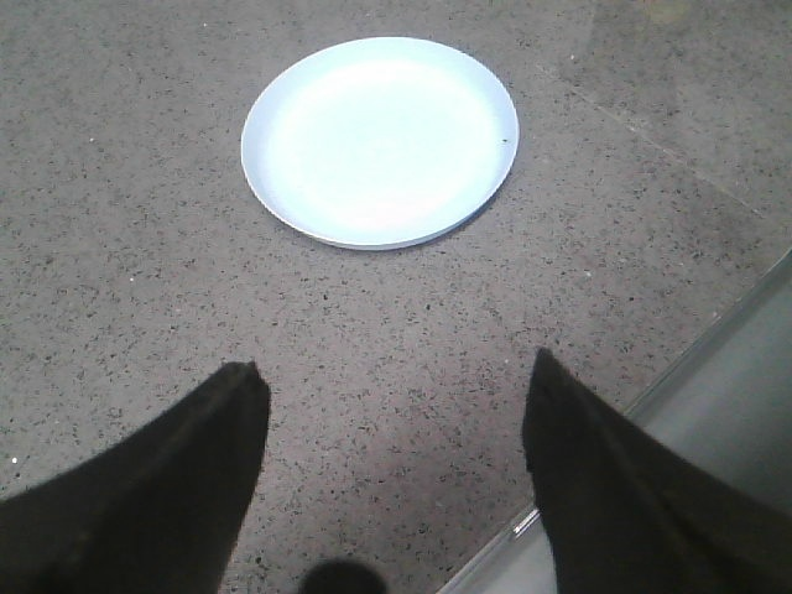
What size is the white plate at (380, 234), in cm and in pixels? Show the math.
Actual size ≈ 18.3 cm
Edge pixels: (240, 144), (517, 144)
Apparent size = 517 - 240 = 277 px
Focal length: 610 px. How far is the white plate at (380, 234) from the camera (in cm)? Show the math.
Depth = focal length · actual size / apparent size = 610 · 18.3 / 277 = 40.3 cm
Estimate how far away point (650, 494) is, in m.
0.076
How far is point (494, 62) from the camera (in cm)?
45.6
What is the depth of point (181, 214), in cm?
40.1
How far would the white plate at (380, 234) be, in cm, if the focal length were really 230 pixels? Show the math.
Depth = focal length · actual size / apparent size = 230 · 18.3 / 277 = 15.2 cm
